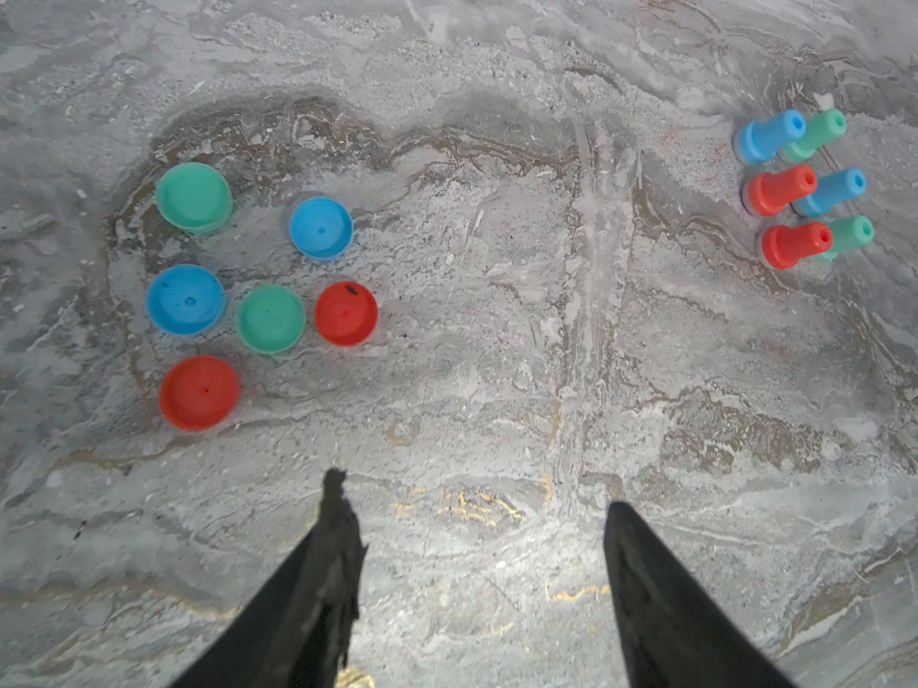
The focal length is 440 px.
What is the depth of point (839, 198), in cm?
27.2
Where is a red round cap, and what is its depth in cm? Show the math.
Pixel: (199, 394)
Edges: (173, 367), (224, 419)
Span in the image = √((224 − 173)² + (419 − 367)²) = 73 px
Actual span ≈ 2.7 cm
Depth = focal length × actual span / span in the image = 440 × 2.7 / 73 = 16.3 cm
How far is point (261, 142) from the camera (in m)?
0.196
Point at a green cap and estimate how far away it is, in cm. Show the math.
Pixel: (190, 194)
Edges: (180, 228), (210, 167)
Span in the image = √((210 − 180)² + (228 − 167)²) = 68 px
Actual span ≈ 2.6 cm
Depth = focal length × actual span / span in the image = 440 × 2.6 / 68 = 16.8 cm
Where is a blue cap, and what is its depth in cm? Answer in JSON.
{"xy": [186, 299], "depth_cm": 17.4}
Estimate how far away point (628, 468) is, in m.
0.227
